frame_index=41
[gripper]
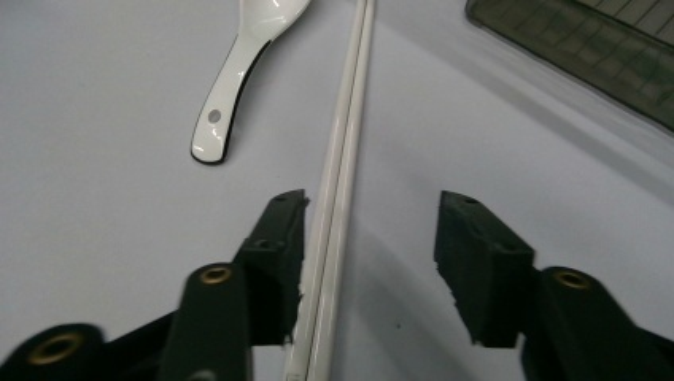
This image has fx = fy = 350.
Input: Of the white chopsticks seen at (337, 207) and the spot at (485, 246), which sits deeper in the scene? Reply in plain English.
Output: Depth comparison of the white chopsticks seen at (337, 207) and the spot at (485, 246): the farther is the white chopsticks seen at (337, 207).
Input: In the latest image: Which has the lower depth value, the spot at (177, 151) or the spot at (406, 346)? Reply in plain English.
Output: Between the spot at (177, 151) and the spot at (406, 346), the one more in the foreground is the spot at (406, 346).
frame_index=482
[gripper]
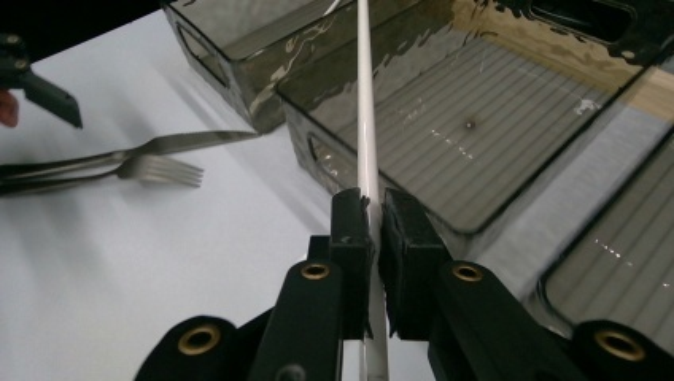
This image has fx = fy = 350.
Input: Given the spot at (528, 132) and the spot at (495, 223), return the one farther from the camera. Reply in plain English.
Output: Comparing how far the spot at (528, 132) and the spot at (495, 223) are from the camera, the farther is the spot at (528, 132).
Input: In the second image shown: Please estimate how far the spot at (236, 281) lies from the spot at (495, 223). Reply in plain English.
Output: The distance from the spot at (236, 281) to the spot at (495, 223) is 0.162 metres.
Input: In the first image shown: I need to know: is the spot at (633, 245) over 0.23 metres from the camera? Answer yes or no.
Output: no
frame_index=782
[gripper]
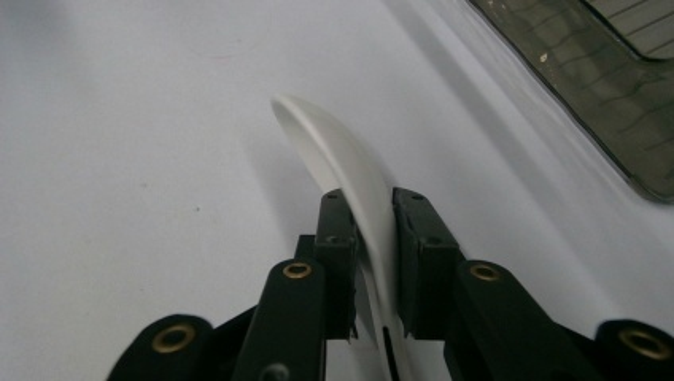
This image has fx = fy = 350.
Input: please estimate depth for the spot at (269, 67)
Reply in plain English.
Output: The range from the camera to the spot at (269, 67) is 0.138 metres.
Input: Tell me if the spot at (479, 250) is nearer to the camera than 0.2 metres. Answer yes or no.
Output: yes
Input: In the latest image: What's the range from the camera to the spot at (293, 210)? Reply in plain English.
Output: The camera depth at the spot at (293, 210) is 0.115 metres.
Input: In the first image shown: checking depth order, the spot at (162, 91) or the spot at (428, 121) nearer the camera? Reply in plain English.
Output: When the spot at (162, 91) and the spot at (428, 121) are compared by distance to the camera, the closer is the spot at (428, 121).
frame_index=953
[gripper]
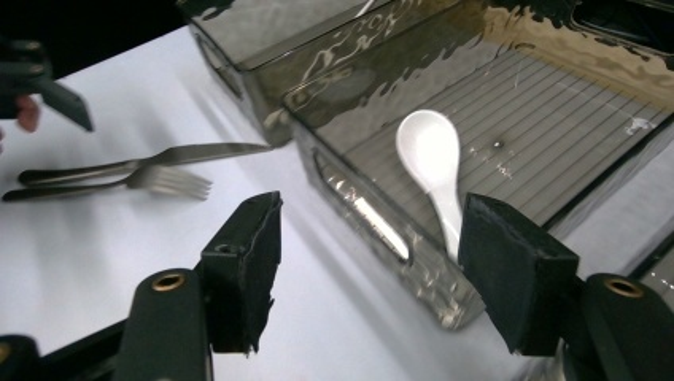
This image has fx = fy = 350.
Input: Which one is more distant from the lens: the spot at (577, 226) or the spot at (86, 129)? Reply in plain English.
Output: Between the spot at (86, 129) and the spot at (577, 226), the one that lies farther from the camera is the spot at (86, 129).
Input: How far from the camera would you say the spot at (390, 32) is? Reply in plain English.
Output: Looking through the camera, the spot at (390, 32) is about 0.278 metres away.
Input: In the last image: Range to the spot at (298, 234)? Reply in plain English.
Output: From the lens, the spot at (298, 234) is about 0.236 metres away.
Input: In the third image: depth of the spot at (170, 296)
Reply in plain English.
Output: The camera is separated from the spot at (170, 296) by 0.108 metres.
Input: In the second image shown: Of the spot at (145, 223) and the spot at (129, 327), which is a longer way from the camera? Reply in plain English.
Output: Between the spot at (145, 223) and the spot at (129, 327), the more distant from the lens is the spot at (145, 223).
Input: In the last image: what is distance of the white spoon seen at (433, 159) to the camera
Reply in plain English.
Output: Relative to the camera, the white spoon seen at (433, 159) sits at a depth of 0.239 metres.
